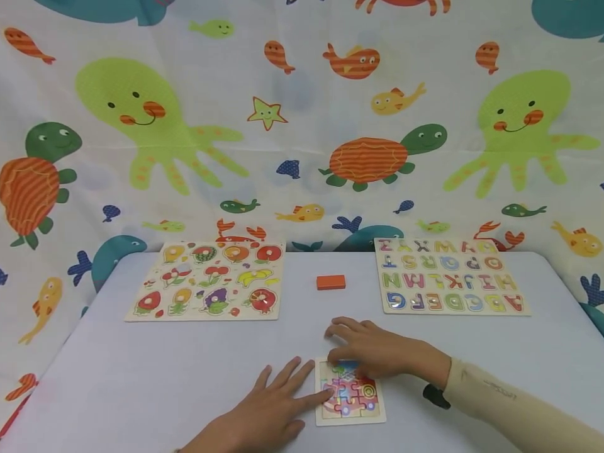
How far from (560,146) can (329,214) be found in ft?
1.472

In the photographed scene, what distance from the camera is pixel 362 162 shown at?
21.86 inches

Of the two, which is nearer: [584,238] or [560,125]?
[560,125]

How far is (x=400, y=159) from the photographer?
54.6 centimetres

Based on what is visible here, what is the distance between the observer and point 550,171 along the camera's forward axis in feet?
1.721

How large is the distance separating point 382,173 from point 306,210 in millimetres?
184

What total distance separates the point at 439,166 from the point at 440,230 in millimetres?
203

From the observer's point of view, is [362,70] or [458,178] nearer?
[362,70]

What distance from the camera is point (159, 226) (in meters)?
0.706

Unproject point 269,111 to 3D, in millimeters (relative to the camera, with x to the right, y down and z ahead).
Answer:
(-52, -206, 483)

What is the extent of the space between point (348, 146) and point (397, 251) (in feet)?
1.020

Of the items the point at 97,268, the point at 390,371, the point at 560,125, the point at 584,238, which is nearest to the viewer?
the point at 390,371

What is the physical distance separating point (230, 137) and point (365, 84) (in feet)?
0.805

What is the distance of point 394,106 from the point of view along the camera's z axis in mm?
467

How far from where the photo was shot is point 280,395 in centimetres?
42.7

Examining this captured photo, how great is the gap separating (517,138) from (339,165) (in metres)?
0.321

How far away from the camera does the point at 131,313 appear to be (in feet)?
2.007

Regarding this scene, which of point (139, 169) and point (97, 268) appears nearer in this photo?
point (139, 169)

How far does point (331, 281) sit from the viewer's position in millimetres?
621

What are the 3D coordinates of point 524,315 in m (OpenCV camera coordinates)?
(0.440, 0.195, 0.548)

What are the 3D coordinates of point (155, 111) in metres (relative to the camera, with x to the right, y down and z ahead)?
(-0.231, -0.202, 0.489)

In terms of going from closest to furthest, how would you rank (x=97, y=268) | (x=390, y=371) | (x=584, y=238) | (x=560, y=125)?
1. (x=390, y=371)
2. (x=560, y=125)
3. (x=584, y=238)
4. (x=97, y=268)

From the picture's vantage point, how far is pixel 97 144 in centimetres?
53.2
